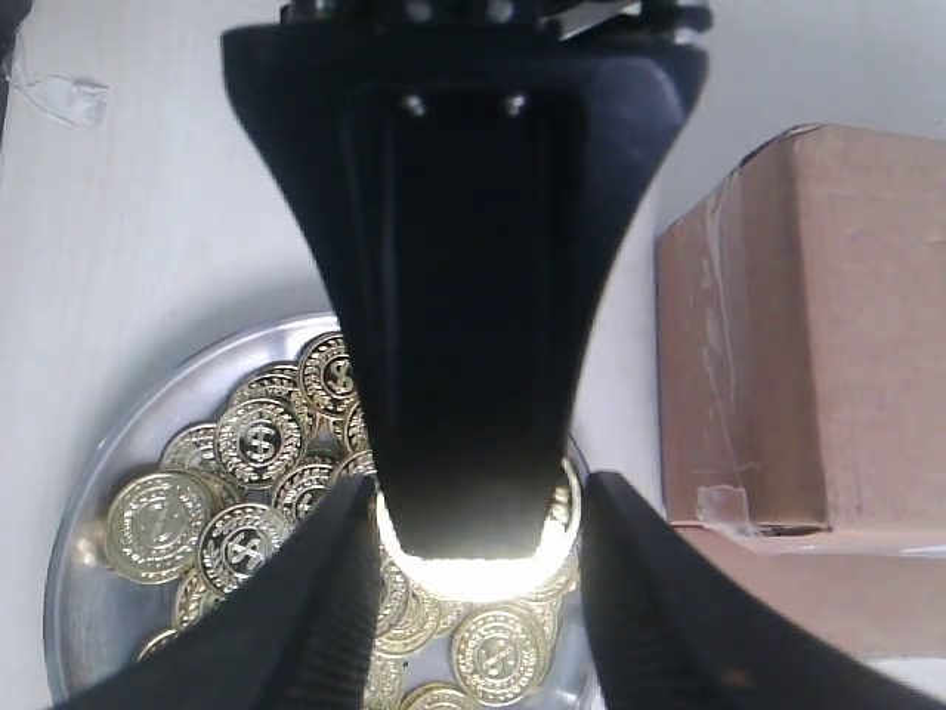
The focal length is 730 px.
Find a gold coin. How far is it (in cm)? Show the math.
Location: (497, 650)
Edges: (457, 678), (542, 631)
Size in pixels = √((542 − 457)² + (678 − 631)²) = 97 px
True size ≈ 3.7 cm
Depth = focal length × true size ÷ size in pixels = 730 × 3.7 ÷ 97 = 27.8 cm
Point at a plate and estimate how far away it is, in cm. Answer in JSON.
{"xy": [99, 617], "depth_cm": 25.7}
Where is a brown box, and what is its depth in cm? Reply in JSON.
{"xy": [803, 274], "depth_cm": 24.1}
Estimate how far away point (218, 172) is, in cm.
30.7
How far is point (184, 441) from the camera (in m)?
0.277
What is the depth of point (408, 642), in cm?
27.9
